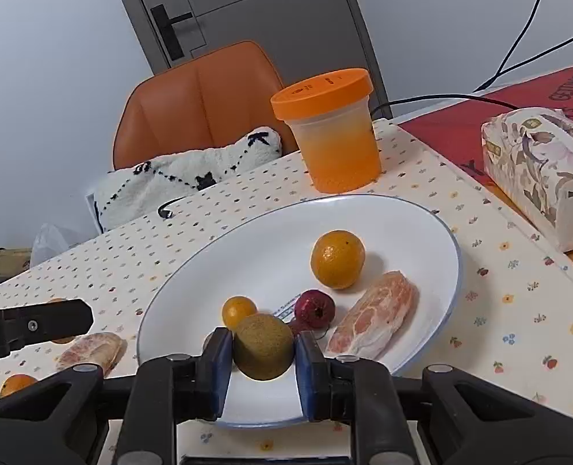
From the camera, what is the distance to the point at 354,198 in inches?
12.86

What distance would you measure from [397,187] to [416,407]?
0.336m

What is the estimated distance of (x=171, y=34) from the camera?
1555 mm

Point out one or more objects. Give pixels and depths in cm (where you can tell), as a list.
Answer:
- larger orange fruit (337,259): 27.5 cm
- red fruit (314,306): 25.7 cm
- peeled pink segment (371,315): 22.9 cm
- small orange fruit (18,384)
- dotted tablecloth (514,316): 22.0 cm
- kiwi (264,346): 12.6 cm

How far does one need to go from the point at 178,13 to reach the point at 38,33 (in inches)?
23.68

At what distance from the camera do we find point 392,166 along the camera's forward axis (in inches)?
17.54

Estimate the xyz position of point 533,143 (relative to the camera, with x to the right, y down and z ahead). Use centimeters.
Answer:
(17.5, -6.2, 26.3)

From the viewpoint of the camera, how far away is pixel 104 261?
500 millimetres

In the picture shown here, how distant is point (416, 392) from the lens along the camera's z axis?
0.290 ft

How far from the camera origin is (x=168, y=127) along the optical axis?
1.006m

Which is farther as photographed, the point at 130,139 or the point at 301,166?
the point at 130,139

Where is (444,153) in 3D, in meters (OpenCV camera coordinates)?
(0.171, -0.085, 0.435)

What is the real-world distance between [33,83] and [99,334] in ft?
5.420

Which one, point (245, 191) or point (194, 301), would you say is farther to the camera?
point (245, 191)

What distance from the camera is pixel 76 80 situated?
1554 mm

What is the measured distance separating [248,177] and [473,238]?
347 millimetres

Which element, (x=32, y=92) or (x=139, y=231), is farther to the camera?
(x=32, y=92)

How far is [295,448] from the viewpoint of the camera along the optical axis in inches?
7.97
